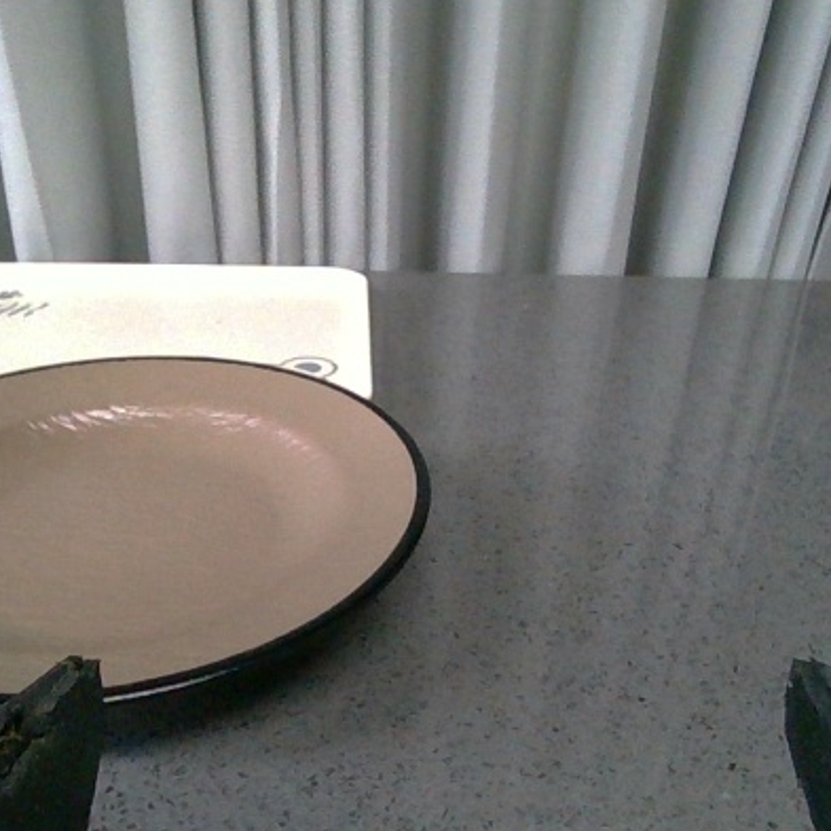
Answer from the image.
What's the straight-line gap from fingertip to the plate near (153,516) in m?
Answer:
0.253 m
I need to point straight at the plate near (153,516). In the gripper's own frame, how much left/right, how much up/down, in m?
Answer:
left by 0.091 m, down by 0.106 m
